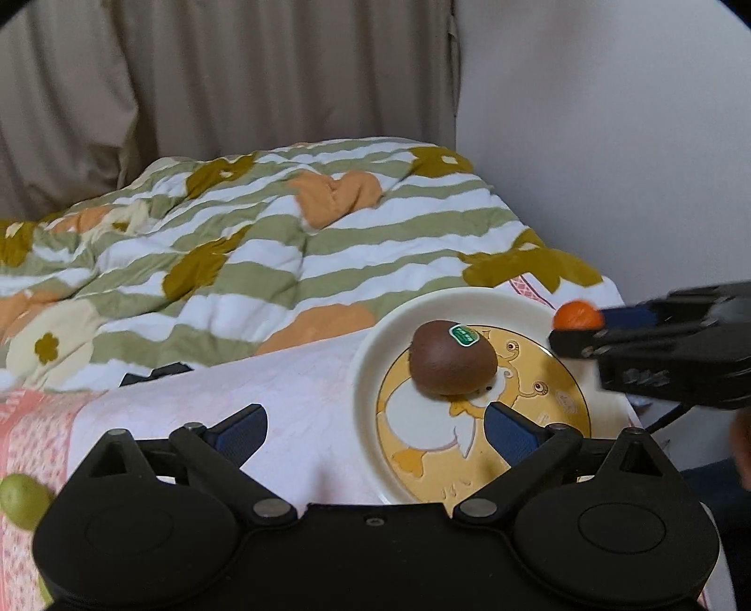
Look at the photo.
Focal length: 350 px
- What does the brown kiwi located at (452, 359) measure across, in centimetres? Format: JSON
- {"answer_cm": 6.2}
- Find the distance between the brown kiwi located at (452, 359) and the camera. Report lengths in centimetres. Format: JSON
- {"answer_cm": 22.2}
